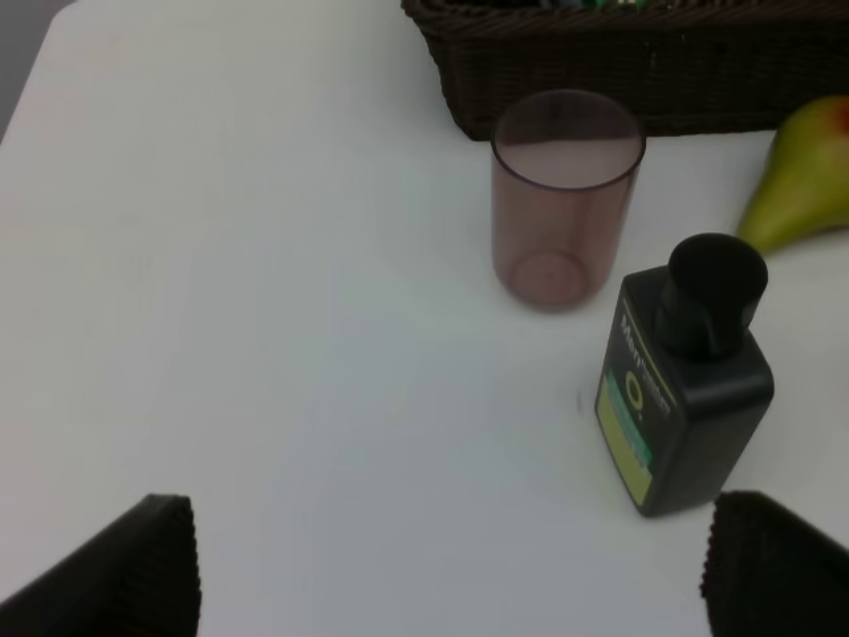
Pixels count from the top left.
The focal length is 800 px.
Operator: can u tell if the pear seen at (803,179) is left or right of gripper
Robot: right
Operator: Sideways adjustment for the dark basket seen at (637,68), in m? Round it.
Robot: right by 0.11 m
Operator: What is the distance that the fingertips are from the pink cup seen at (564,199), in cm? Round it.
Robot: 23 cm
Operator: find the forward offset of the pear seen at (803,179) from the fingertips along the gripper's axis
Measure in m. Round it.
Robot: 0.29 m
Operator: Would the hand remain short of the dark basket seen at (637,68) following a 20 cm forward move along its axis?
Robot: yes
